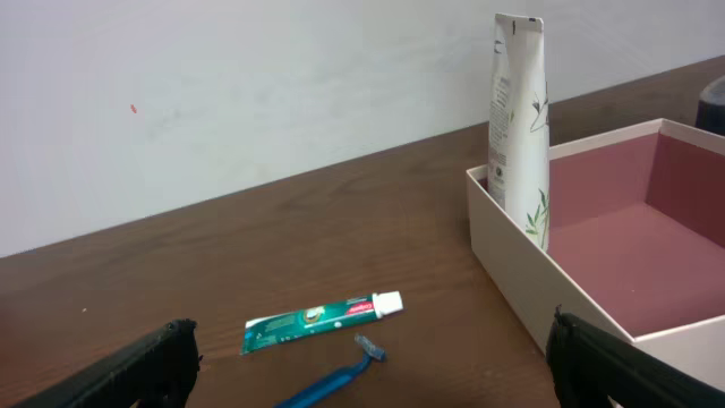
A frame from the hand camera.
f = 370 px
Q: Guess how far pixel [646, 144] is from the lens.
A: 33.6 centimetres
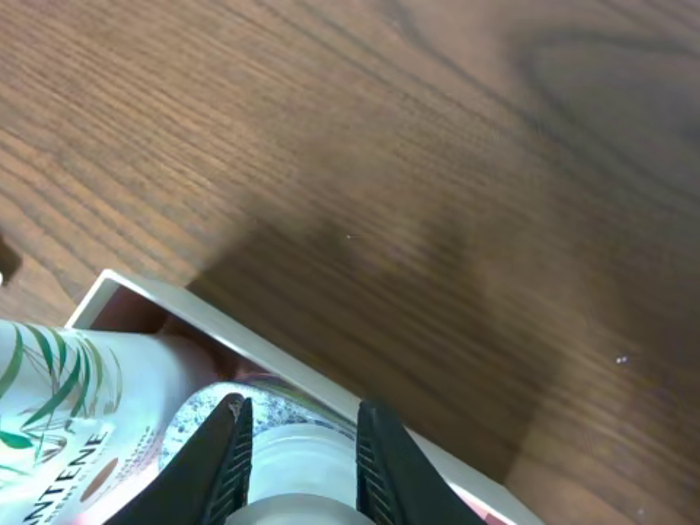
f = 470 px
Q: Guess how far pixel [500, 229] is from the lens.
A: 25.6 centimetres
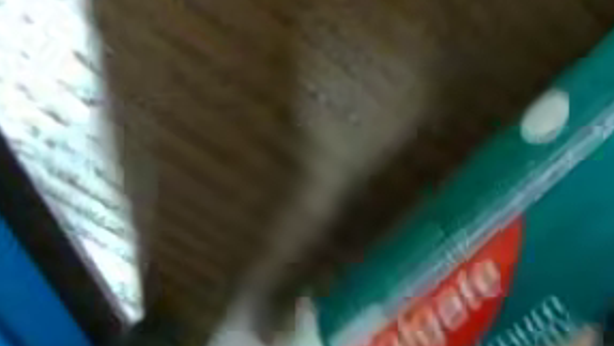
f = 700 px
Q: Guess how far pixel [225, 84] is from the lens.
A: 8.0 centimetres
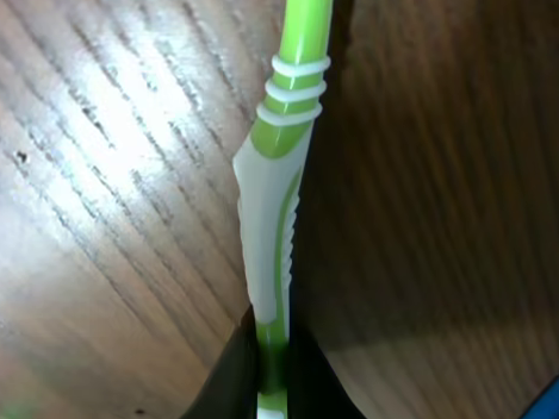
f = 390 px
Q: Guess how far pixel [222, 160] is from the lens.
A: 7.1 centimetres
